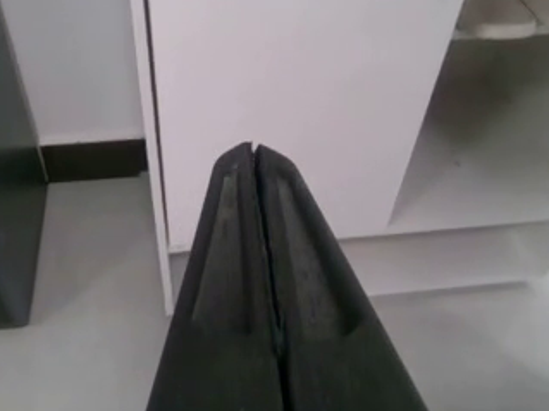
What's the distance from my viewpoint to the surface at [541, 361], in inches? Round it.
28
Between the surface at [432, 262] and the surface at [541, 361], what's the distance, in inches? Round it.
6
Depth to the surface at [240, 76], please. (Unit: inches) Round it.
17
From where this photo was taken, how far away is the surface at [214, 38], in inches? Round it.
16
Looking at this photo, is the surface at [391, 284] or the surface at [331, 92] farther from where the picture was taken?
surface at [391, 284]
